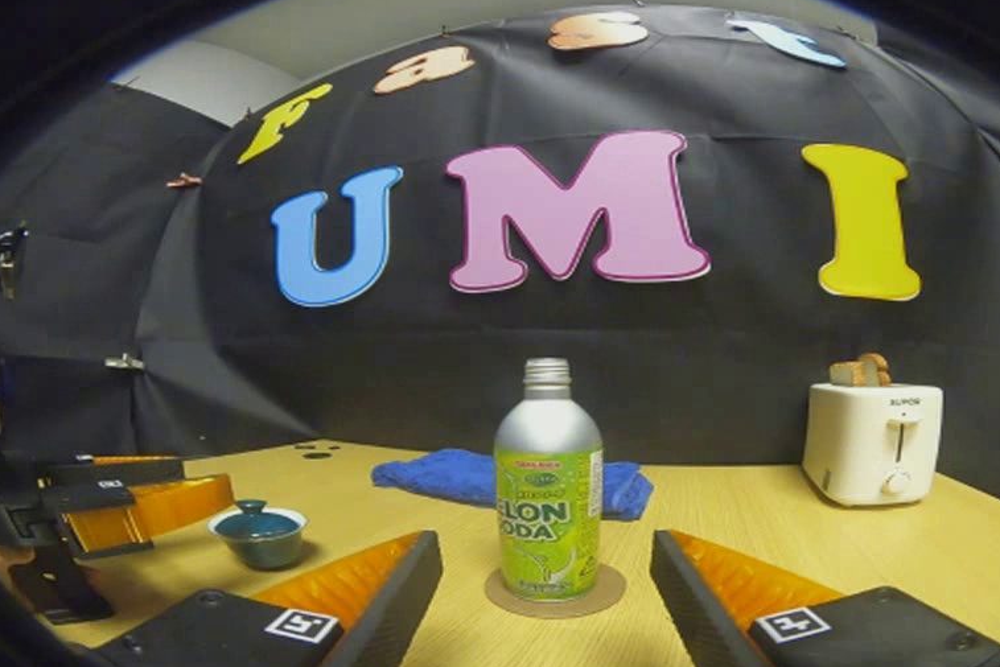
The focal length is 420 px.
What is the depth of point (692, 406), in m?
0.527
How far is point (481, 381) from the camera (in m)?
0.600
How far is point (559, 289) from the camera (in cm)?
53.8
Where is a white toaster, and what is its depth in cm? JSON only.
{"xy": [869, 451], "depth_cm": 30.7}
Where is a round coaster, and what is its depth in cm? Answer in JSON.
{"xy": [605, 592], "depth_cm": 24.5}
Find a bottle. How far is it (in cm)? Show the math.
Pixel: (547, 451)
Edges: (496, 480), (601, 480)
Size in the image = 601 - 496 = 105 px
Actual size: about 5.9 cm
Depth = focal length * actual size / size in the image = 420 * 5.9 / 105 = 23.6 cm
